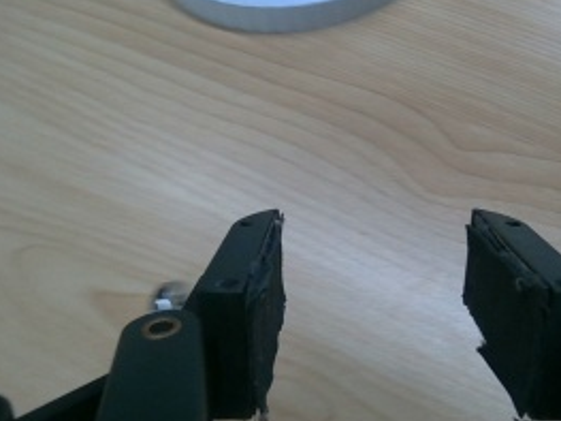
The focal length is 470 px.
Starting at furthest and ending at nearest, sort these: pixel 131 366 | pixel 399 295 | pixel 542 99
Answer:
1. pixel 542 99
2. pixel 399 295
3. pixel 131 366

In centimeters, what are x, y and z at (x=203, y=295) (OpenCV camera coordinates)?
(-1.2, 1.3, 7.3)

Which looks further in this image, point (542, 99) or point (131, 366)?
point (542, 99)

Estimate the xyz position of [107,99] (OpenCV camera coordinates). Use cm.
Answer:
(-8.2, -5.3, 23.6)

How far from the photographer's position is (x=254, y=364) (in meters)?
0.073

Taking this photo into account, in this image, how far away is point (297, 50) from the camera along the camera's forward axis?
0.231m

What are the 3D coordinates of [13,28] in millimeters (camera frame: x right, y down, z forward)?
(-143, -98, 271)

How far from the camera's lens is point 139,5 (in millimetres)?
264

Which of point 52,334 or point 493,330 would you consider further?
point 52,334

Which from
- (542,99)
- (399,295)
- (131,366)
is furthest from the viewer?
(542,99)

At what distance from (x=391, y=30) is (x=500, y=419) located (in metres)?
0.181

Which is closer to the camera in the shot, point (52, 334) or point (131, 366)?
point (131, 366)

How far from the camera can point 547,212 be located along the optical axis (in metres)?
0.173

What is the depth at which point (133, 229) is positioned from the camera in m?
0.200

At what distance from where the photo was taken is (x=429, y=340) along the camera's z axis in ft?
0.521

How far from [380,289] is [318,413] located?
0.160 ft

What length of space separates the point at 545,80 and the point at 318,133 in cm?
10.8

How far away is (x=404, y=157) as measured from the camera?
19.4 centimetres

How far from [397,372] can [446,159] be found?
3.57 inches

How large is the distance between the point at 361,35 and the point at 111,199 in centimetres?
14.1

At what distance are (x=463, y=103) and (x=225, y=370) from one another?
0.174 metres

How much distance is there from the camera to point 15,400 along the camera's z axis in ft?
0.576

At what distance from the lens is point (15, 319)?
0.190 metres
